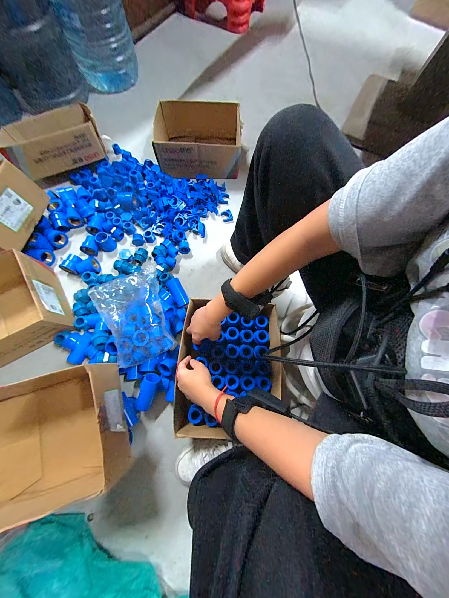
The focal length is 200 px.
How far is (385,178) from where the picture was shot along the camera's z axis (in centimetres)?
17.7

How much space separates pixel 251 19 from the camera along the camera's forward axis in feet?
3.321

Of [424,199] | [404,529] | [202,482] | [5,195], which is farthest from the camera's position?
[5,195]

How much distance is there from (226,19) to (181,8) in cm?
24.1

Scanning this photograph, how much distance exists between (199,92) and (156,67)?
1.617 ft

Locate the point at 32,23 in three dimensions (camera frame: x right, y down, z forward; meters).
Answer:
(-0.604, -0.867, 0.614)

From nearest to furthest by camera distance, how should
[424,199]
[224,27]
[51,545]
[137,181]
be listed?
[424,199] < [51,545] < [137,181] < [224,27]

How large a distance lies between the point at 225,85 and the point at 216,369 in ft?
4.114

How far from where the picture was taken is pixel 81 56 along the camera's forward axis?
2.325 ft

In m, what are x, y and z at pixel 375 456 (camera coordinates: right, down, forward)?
(0.128, 0.134, 0.166)

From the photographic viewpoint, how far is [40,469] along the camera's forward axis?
1.357 ft

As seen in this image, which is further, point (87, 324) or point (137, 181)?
point (137, 181)

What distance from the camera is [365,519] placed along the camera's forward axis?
0.137 metres

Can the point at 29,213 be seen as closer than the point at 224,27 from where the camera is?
Yes

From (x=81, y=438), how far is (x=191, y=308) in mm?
376

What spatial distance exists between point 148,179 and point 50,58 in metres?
0.552

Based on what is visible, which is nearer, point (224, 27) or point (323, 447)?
point (323, 447)

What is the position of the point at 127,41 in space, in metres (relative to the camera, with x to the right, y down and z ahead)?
(-0.368, -0.984, 0.746)

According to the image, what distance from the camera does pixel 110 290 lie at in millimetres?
497

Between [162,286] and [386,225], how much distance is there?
51.6 centimetres

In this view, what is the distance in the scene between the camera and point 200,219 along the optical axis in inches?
27.45

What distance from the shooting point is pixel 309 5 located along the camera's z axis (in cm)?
106.8

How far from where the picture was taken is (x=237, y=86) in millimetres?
921
